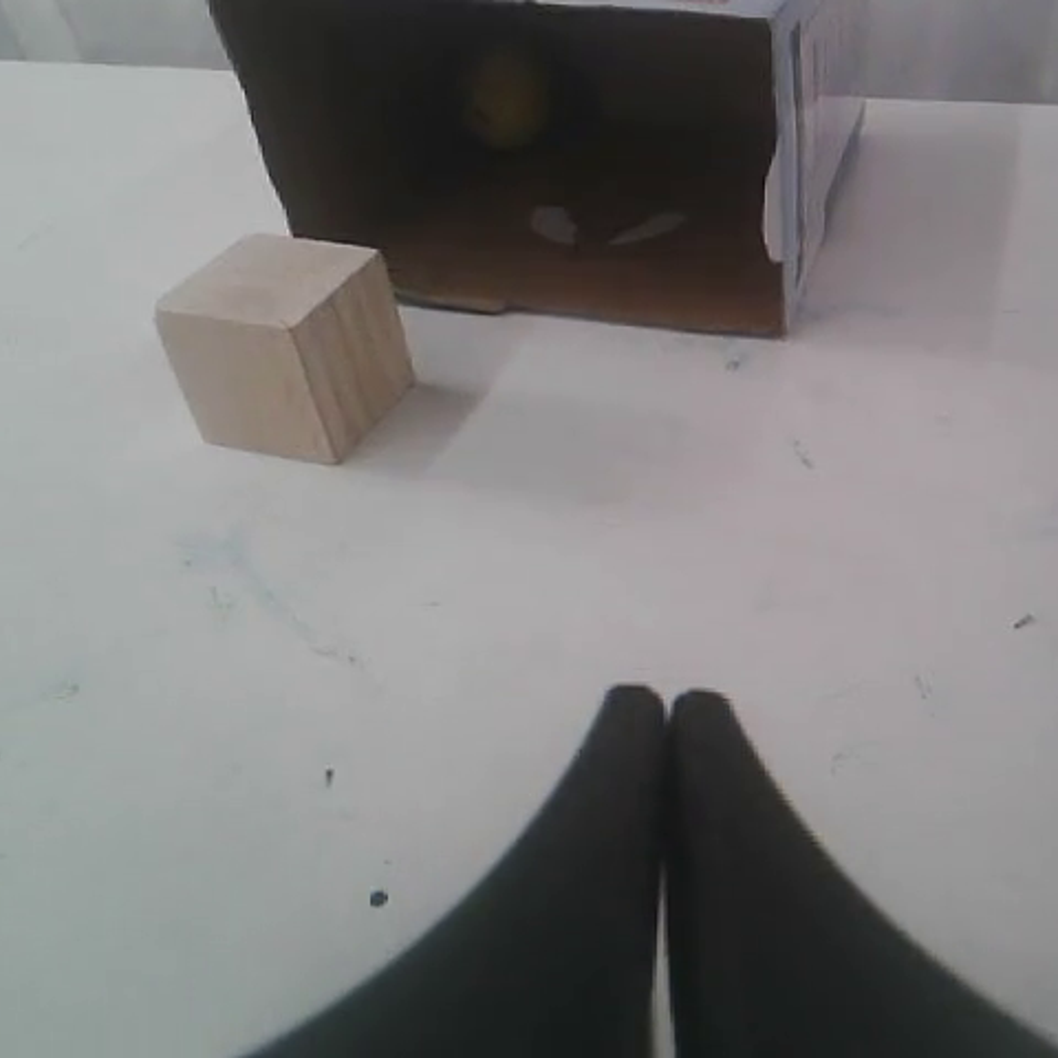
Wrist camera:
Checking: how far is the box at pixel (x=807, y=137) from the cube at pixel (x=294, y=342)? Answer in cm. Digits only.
22.5
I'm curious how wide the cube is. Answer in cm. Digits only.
8.5
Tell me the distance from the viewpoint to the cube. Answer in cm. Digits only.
37.9
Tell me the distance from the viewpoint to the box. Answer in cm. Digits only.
45.6
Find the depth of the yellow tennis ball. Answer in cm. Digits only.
61.3
